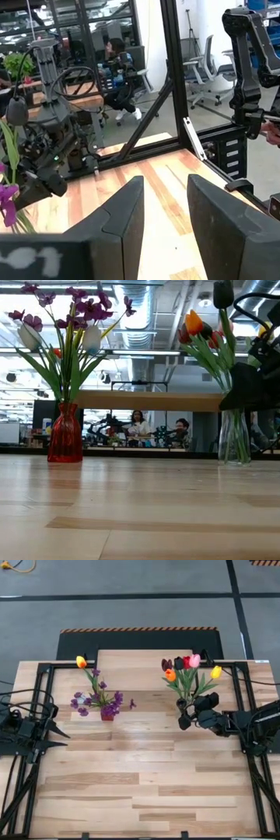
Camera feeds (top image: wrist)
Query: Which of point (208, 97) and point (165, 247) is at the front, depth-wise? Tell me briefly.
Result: Point (165, 247), by the look of it.
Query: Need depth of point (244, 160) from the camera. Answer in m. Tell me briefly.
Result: Its depth is about 0.937 m.
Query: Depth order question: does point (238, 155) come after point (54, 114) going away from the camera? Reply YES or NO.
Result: YES
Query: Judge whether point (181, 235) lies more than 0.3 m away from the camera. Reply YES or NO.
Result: YES
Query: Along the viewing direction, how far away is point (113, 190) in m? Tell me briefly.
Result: I'd estimate 0.698 m.
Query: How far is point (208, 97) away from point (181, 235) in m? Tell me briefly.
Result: Around 4.019 m.
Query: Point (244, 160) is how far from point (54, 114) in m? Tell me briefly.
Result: Looks like 0.718 m.
